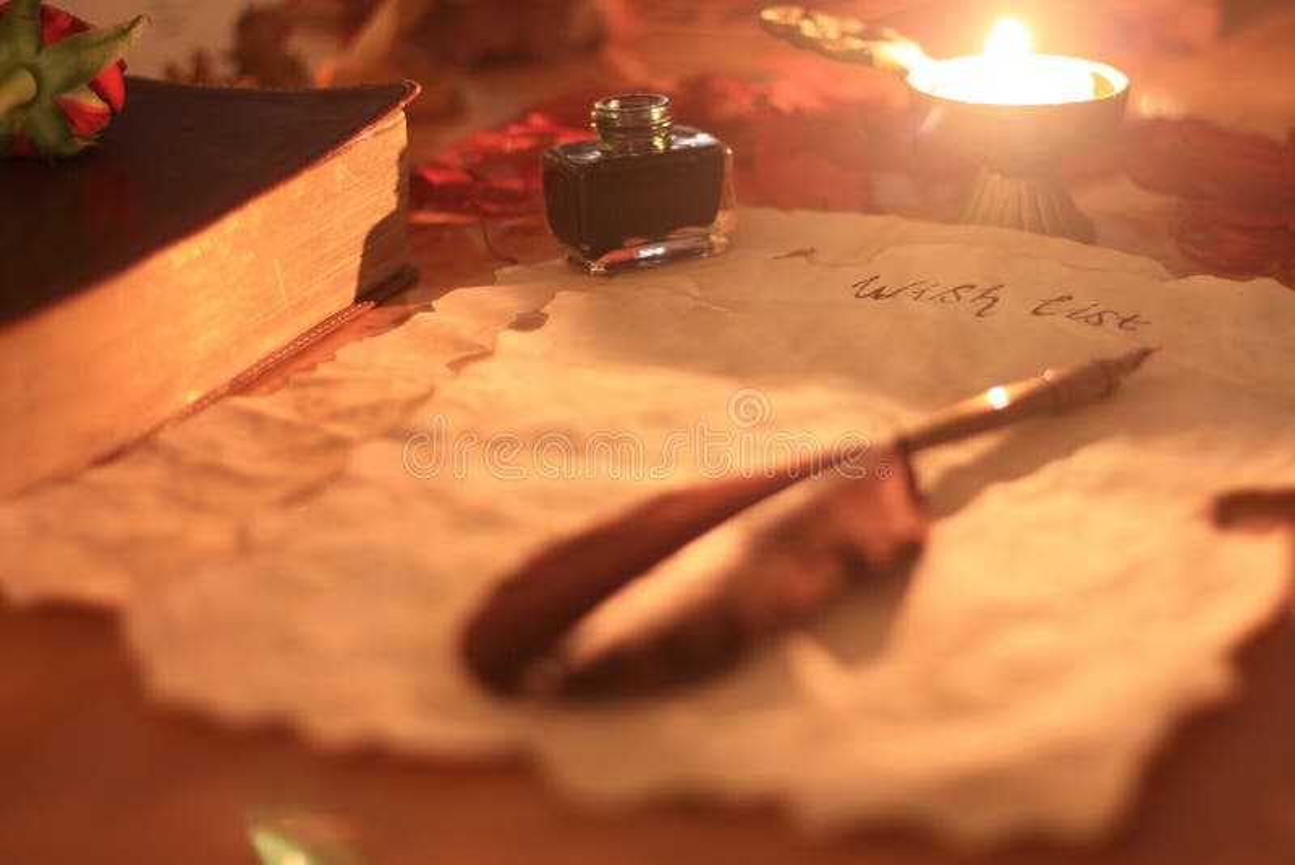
Input: width of the green leaf at (86, 54)? (Unit: cm) Just the number.
Output: 1.0
Input: Between the quill feather pen and the glass ink bottle, what's closest to the camera?
Output: quill feather pen
Input: Estimate depth: the green leaf at (86, 54). (Unit: cm) Just the number.
Output: 46.4
Input: 7.4 centimeters: is the glass ink bottle wider than that? Yes or no?
Output: no
